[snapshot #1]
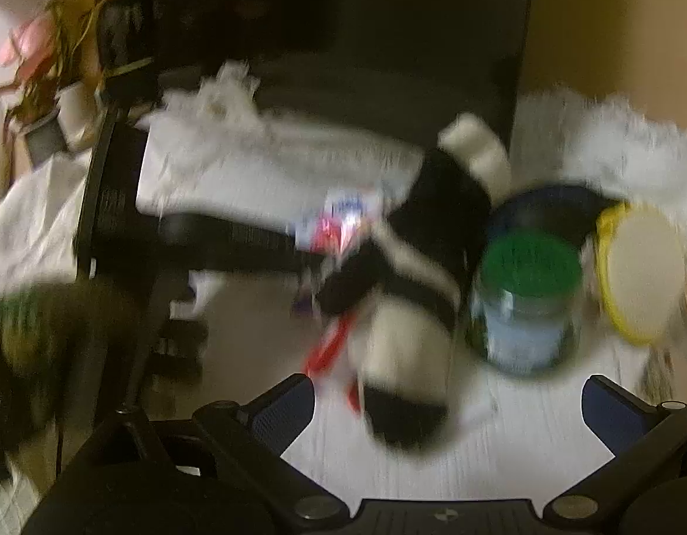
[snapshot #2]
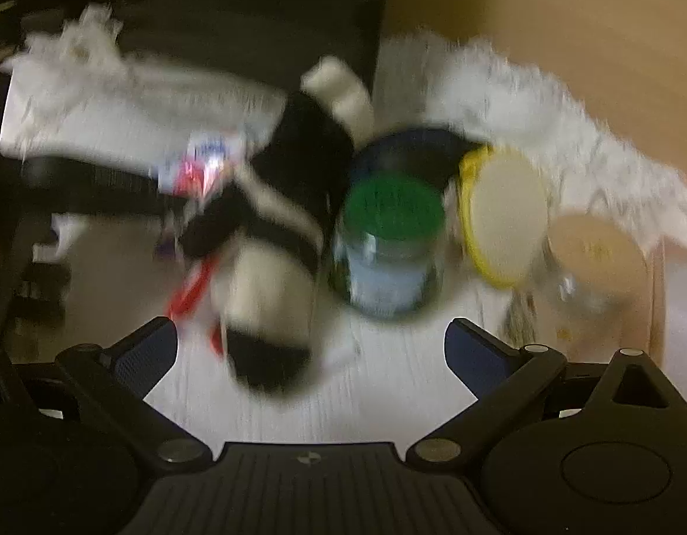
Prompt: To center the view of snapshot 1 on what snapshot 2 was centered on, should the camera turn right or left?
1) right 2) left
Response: 1)

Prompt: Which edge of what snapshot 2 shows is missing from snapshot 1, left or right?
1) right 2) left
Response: 1)

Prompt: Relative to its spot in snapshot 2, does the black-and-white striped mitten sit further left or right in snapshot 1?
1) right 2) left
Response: 1)

